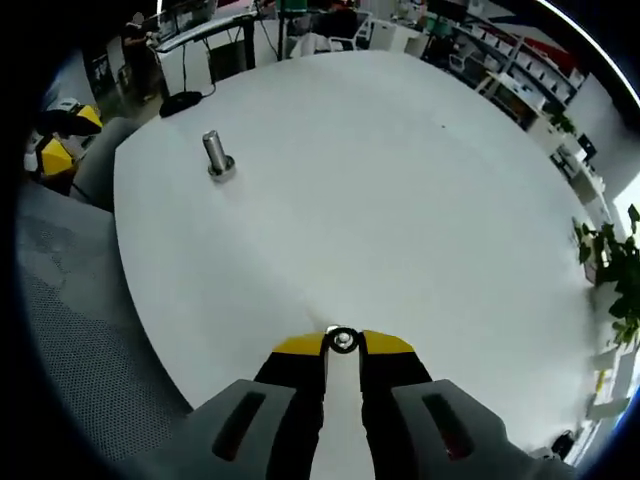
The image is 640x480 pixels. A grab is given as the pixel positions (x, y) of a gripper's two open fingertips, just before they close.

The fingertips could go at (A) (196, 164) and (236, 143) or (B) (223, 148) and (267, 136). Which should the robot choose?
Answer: A

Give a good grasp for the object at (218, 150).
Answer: [[206, 166], [225, 142]]

